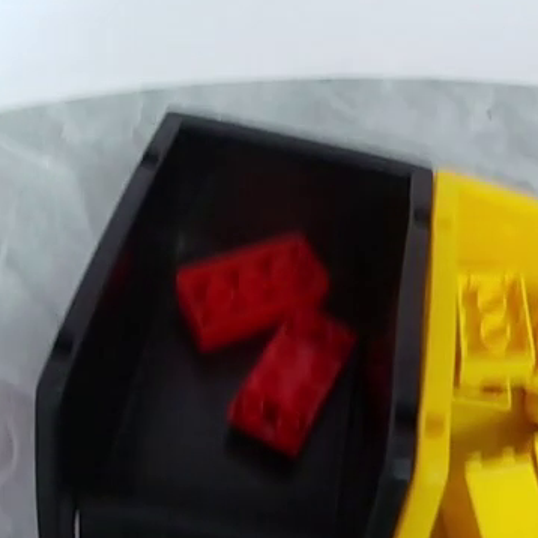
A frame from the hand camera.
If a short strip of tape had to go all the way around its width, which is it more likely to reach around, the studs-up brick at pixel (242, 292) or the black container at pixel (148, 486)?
The studs-up brick.
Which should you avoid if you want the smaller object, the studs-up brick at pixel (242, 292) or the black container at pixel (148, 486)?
The black container.
